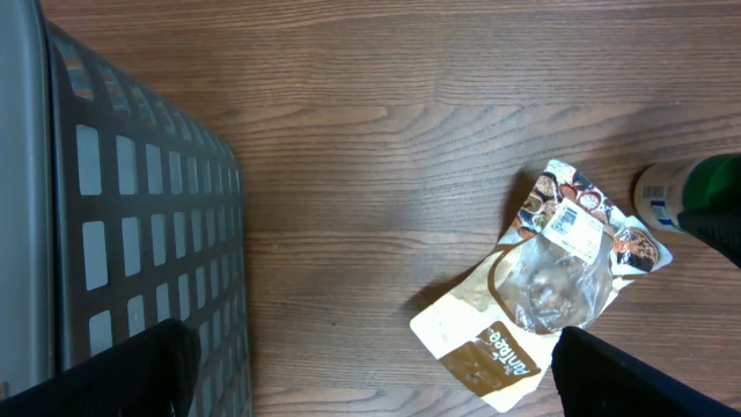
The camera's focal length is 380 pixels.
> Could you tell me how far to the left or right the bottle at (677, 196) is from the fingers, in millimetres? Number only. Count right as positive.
248
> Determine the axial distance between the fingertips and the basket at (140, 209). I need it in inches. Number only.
3.2
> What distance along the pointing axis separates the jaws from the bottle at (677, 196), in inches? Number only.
8.1
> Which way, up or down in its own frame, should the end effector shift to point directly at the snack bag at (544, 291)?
down
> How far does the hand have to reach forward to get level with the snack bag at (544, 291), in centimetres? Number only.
19.7
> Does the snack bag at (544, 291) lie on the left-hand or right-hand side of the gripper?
right
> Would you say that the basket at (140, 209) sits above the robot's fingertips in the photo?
yes
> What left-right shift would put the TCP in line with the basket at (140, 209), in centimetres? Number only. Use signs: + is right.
-10.4
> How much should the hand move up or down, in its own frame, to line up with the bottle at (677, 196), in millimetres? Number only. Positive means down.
50
